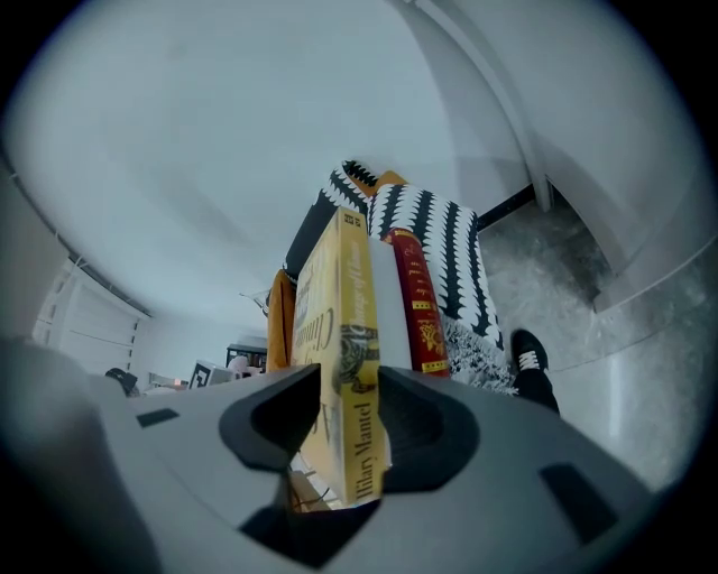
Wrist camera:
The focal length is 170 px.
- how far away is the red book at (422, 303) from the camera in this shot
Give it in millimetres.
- 155 millimetres
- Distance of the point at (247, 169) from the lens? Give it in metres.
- 0.39 metres
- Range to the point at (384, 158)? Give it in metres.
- 0.39 metres
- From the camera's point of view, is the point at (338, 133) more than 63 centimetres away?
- No
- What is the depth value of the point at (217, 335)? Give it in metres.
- 2.53 metres
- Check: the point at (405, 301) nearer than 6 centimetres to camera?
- No
